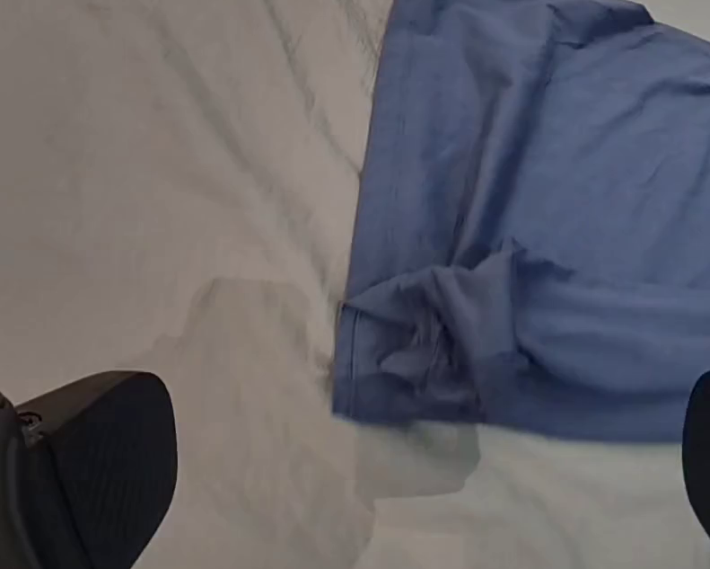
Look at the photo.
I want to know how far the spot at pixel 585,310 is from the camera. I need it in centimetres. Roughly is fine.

Roughly 25 cm from the viewpoint.

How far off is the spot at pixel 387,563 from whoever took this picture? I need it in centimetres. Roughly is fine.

Around 21 cm.

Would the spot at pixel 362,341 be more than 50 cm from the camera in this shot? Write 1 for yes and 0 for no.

0

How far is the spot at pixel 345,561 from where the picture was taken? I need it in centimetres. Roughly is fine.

Around 21 cm.

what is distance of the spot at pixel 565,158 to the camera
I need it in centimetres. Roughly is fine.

Roughly 28 cm from the viewpoint.

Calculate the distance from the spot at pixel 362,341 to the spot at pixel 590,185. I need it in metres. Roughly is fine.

My estimate is 0.16 m.

